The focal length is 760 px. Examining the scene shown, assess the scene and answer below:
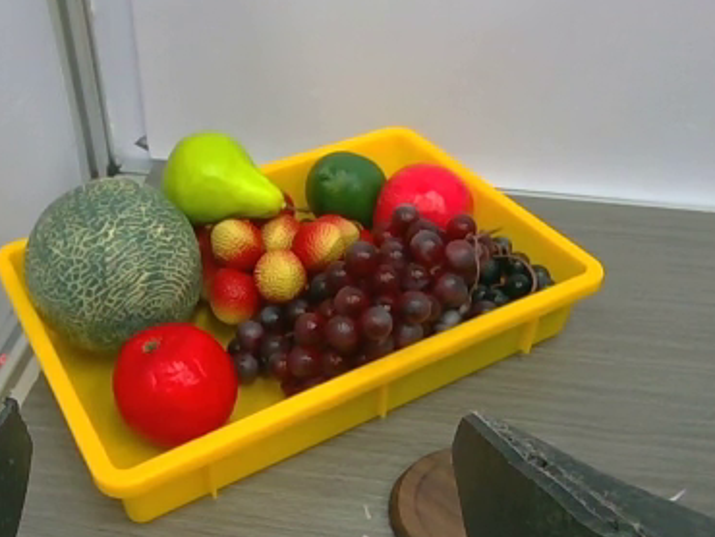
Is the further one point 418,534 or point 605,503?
point 418,534

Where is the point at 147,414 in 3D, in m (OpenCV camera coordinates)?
(-0.124, 0.086, 0.434)

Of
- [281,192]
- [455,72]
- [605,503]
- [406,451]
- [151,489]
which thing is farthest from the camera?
[455,72]

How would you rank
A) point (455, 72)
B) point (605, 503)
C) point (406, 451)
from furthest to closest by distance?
point (455, 72)
point (406, 451)
point (605, 503)

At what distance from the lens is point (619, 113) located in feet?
2.330

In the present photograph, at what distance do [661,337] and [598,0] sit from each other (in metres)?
0.277

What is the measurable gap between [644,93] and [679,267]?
6.11 inches

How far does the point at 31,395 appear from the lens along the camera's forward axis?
0.507 metres

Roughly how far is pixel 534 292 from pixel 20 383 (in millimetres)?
374

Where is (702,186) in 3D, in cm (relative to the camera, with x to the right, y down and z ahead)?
(31.2, -7.2, 74.3)

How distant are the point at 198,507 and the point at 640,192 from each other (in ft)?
1.707

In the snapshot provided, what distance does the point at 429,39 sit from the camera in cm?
68.7

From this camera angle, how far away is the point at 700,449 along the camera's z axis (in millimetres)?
504

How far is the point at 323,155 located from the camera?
63.2 centimetres

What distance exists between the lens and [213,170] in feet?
1.739

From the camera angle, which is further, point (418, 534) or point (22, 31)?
point (22, 31)

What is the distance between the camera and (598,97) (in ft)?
2.310

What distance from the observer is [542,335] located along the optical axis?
22.14 inches

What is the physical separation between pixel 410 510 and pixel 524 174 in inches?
16.16

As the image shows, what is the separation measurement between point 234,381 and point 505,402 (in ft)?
0.611

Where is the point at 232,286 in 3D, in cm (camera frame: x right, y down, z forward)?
(-8.6, 1.3, 51.9)

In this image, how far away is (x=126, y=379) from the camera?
440 mm

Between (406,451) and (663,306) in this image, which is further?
(663,306)
